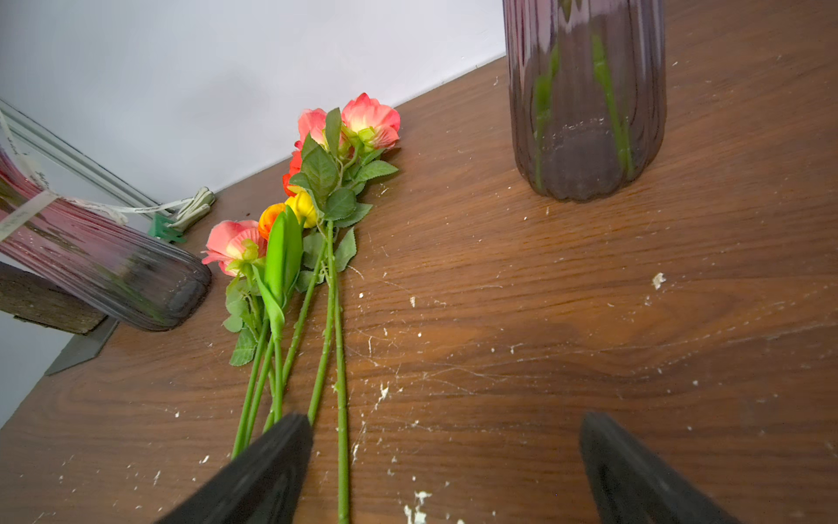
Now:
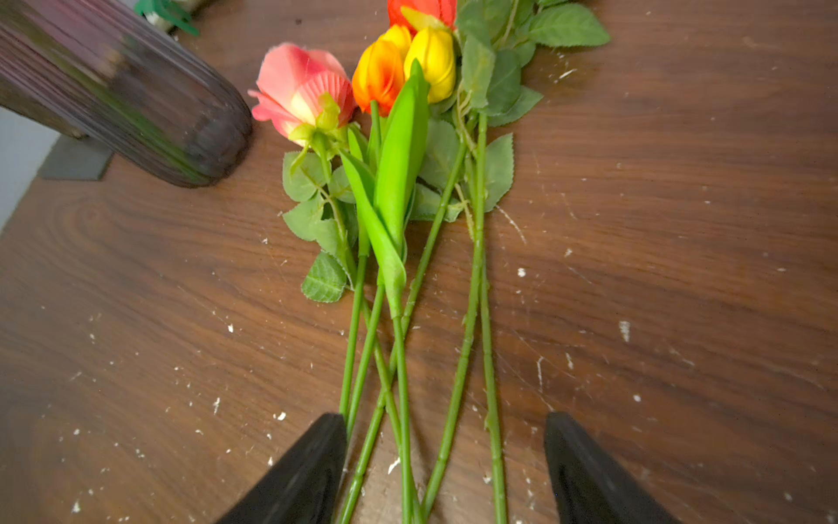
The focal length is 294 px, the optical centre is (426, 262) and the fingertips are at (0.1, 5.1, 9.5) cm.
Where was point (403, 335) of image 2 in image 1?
[287, 358]
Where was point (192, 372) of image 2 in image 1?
[141, 462]
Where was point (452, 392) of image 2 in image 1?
[316, 379]
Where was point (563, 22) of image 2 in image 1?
[370, 169]
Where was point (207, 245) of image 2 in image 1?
[170, 365]
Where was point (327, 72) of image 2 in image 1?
[250, 229]
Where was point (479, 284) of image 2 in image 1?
[333, 308]
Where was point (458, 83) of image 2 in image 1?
[322, 211]
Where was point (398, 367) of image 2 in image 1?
[281, 377]
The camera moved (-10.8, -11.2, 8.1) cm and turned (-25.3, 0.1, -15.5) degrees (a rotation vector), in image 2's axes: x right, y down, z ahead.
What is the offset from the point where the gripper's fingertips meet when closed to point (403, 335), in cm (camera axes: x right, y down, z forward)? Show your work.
Match in image 1: (287, 358)
Lens distortion: small
Without the rotation = (287, 358) rotated by (25.3, -0.1, 15.5) degrees = (286, 186)
Shift in y = 186 − 335 = -149 px
Pixels from centre = 186 − 262 = -76 px
Depth = (focal length × move down − pixels from centre × move ahead) ÷ shift = (294 × (-11.2) − (-76) × 8.1) ÷ (-149) = (-3292.8 − (-615.6)) ÷ (-149) = -2677.2 ÷ (-149) = 18.0 cm
Right of the camera ≈ -1.4 cm
Down from the camera ≈ 4.1 cm
From the fingertips = (right, down, depth) − fingertips = (-1.4, 4.1, 18.0) − (0.1, 5.1, 9.5) = (-1.5, -1.0, 8.5) cm
Between the fingers? no
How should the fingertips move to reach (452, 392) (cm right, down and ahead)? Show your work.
Match in image 1: (316, 379)
Lens distortion: small
Without the rotation = (316, 379) rotated by (25.3, -0.1, 15.5) degrees = (312, 214)
Shift in y = 214 − 392 = -178 px
Pixels from centre = 214 − 262 = -48 px
Depth = (focal length × move down − pixels from centre × move ahead) ÷ shift = (294 × (-11.2) − (-48) × 8.1) ÷ (-178) = (-3292.8 − (-388.8)) ÷ (-178) = -2904 ÷ (-178) = 16.3 cm
Right of the camera ≈ 1.4 cm
Down from the camera ≈ 6.7 cm
From the fingertips = (right, down, depth) − fingertips = (1.4, 6.7, 16.3) − (0.1, 5.1, 9.5) = (1.3, 1.6, 6.8) cm
Between the fingers? no
